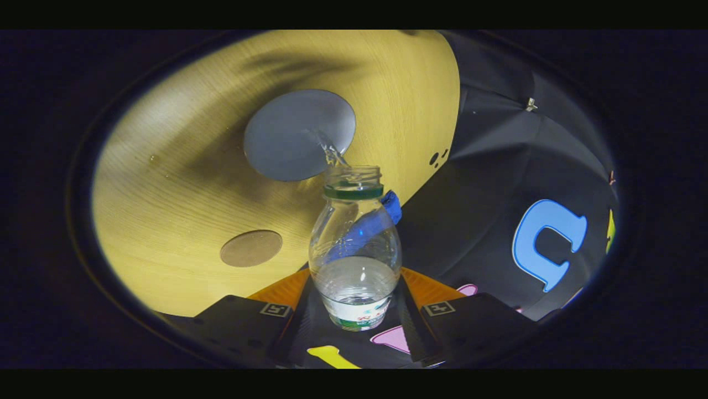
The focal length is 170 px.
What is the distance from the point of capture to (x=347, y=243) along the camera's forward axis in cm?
9.6

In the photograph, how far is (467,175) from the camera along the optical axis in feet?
1.512

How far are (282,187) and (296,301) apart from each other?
0.451 ft

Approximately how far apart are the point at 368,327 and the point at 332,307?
2.00 inches

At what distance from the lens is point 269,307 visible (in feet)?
0.227

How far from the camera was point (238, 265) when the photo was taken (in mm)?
192

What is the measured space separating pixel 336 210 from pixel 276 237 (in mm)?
164

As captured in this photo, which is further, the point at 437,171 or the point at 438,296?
the point at 437,171

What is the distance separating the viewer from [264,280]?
0.881 feet

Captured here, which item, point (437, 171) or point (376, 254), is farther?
point (437, 171)

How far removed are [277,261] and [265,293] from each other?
0.615 ft

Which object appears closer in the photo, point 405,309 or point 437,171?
point 405,309

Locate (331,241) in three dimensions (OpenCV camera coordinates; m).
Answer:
(-0.013, 0.019, 0.098)

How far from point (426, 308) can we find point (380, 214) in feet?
0.234

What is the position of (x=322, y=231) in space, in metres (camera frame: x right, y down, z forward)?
(-0.019, 0.013, 0.101)

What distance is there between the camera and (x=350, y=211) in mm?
96

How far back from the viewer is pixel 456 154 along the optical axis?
50.2 cm

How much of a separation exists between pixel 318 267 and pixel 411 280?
0.230ft

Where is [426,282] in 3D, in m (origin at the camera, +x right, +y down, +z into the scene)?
(0.054, 0.059, 0.106)

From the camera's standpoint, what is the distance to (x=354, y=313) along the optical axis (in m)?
0.105

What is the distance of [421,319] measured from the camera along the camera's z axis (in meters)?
0.065
